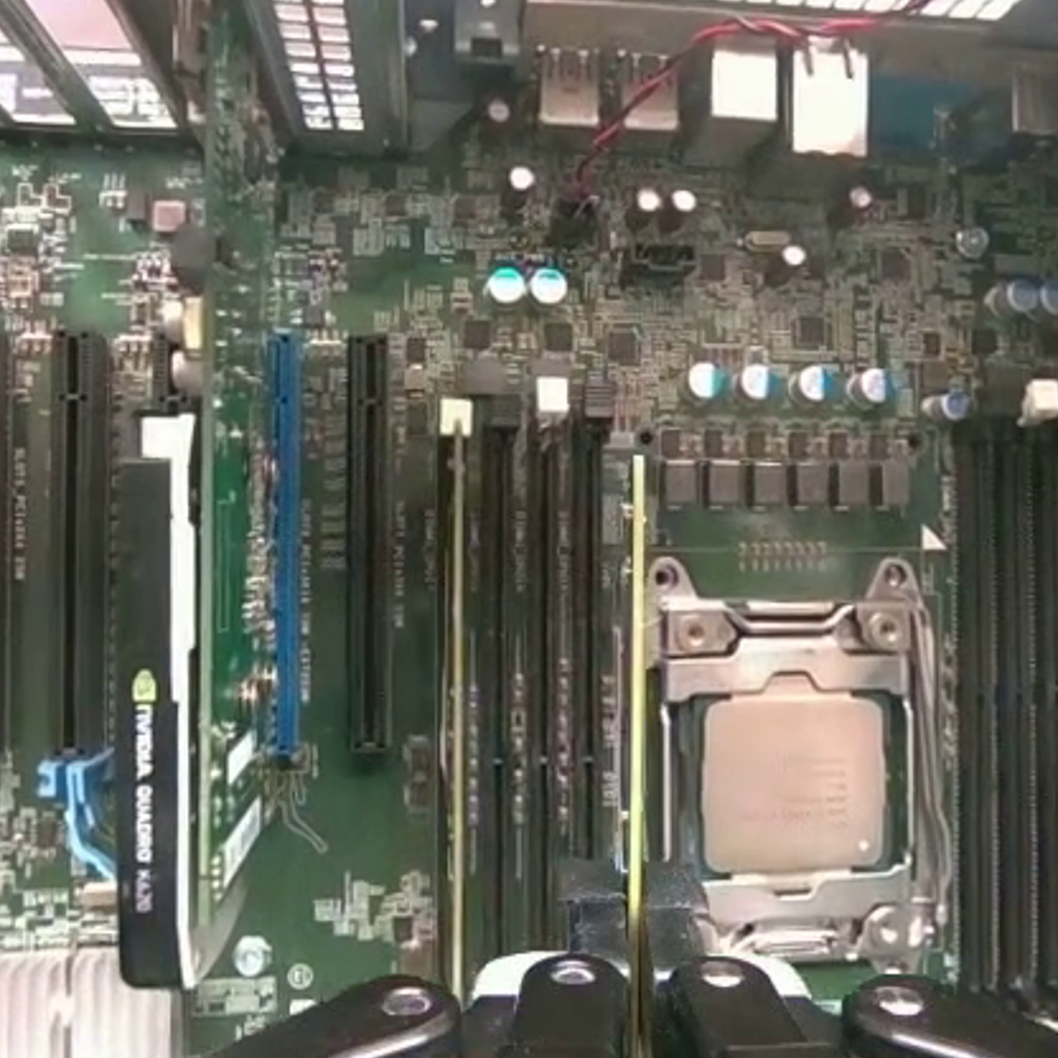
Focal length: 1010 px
Question: The silver square CPU socket at [792, 774] — how wide is it in reality (centimeters)? Roughly is fine. Format: JSON
Answer: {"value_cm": 4}

Question: Tell me the distance from the camera to the silver square CPU socket at [792, 774]. [centimeters] Roughly is fine. Format: JSON
Answer: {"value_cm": 23}

